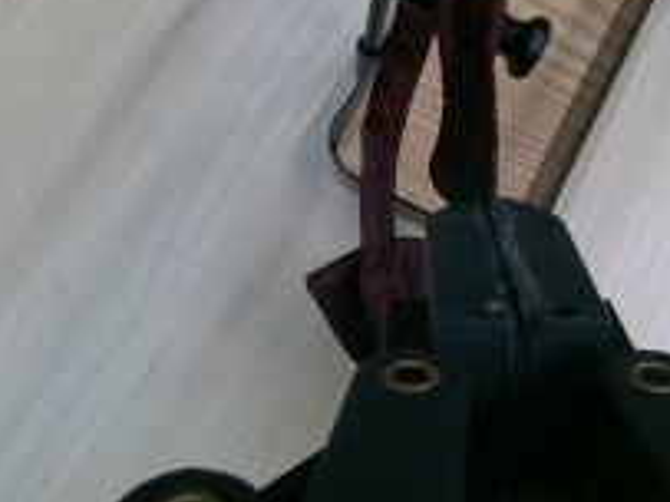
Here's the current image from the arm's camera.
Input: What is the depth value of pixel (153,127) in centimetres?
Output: 33.2 centimetres
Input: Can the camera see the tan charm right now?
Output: No
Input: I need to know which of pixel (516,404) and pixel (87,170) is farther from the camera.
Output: Pixel (87,170)
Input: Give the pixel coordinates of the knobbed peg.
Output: (529,34)
